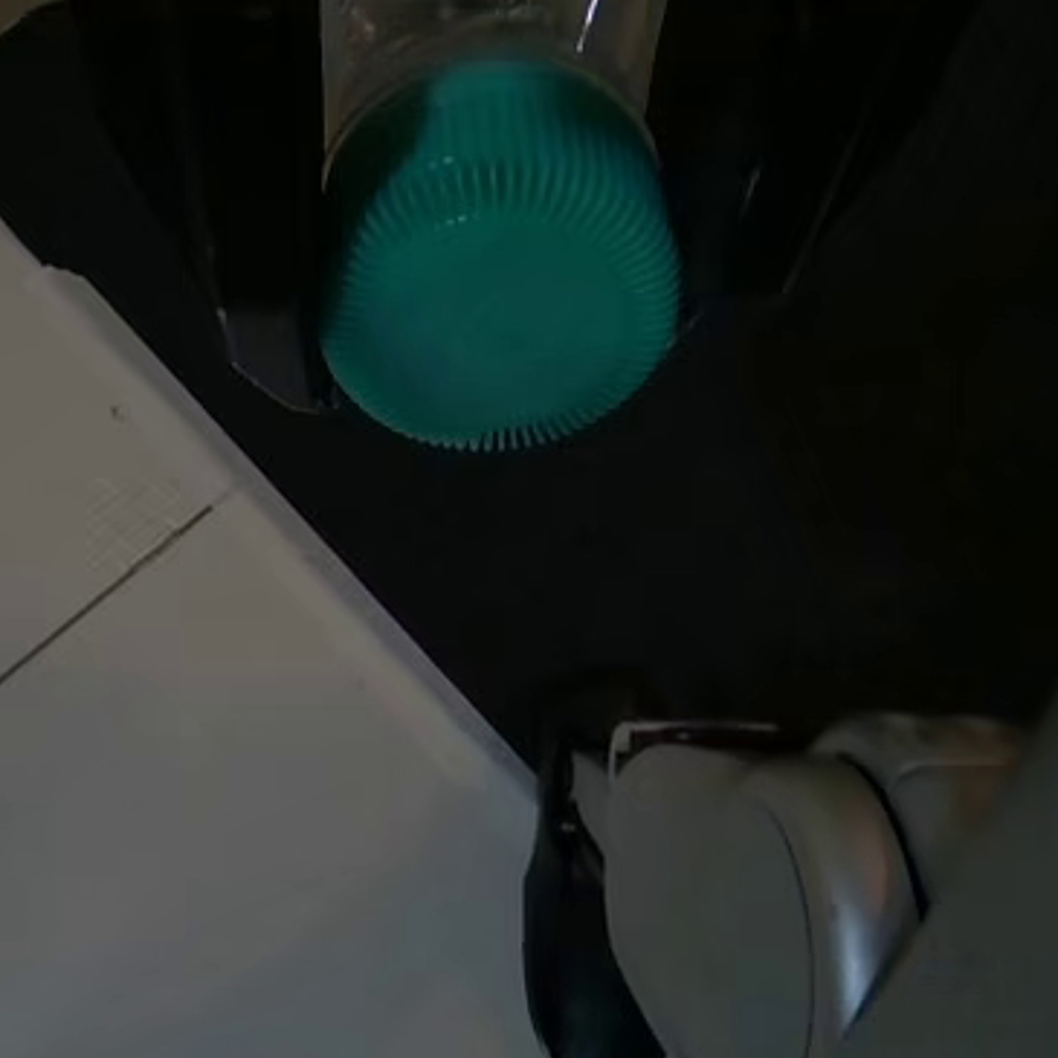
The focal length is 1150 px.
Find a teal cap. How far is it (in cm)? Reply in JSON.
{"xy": [502, 300], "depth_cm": 8.4}
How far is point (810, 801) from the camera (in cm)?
22.4
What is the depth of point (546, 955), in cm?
55.1
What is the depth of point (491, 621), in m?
0.594
